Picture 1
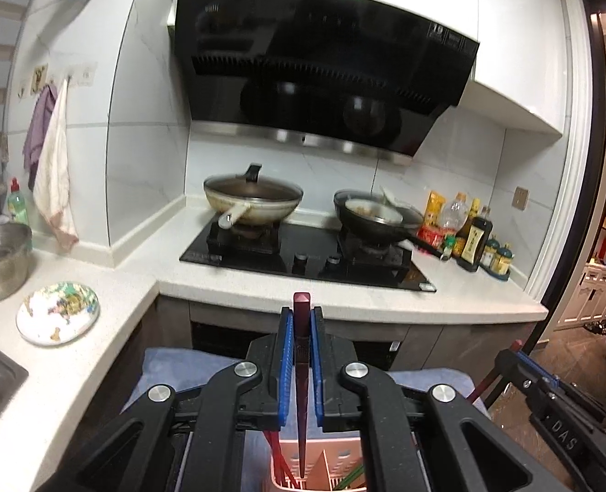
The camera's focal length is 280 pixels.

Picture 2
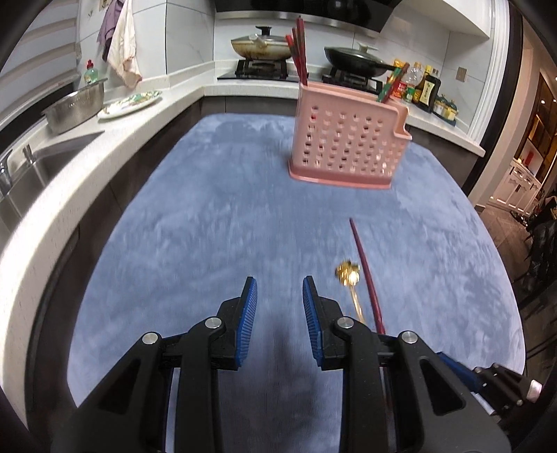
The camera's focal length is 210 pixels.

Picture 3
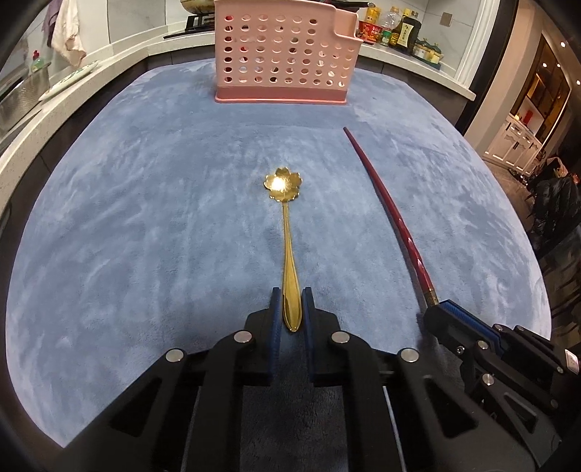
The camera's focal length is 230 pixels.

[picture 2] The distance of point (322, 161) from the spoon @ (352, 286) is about 18.4 centimeters.
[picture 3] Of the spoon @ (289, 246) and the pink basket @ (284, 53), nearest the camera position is the spoon.
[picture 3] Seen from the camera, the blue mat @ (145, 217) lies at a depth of 14.6 centimeters.
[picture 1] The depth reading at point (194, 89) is 82.7 centimeters.
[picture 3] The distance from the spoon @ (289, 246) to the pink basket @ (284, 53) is 22.7 centimeters.
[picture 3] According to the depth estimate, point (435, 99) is 67.9 centimeters from the camera.
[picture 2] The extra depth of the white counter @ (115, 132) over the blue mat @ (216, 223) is 4.8 centimeters.
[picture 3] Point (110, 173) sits 16.6 centimeters from the camera.
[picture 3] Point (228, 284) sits 13.0 centimeters from the camera.
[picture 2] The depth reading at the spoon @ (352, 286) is 21.7 centimeters.
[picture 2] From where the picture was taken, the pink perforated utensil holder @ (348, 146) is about 28.2 centimeters away.
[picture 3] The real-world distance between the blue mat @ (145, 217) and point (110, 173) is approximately 8.8 centimeters.
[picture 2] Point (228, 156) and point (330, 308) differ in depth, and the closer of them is point (330, 308).
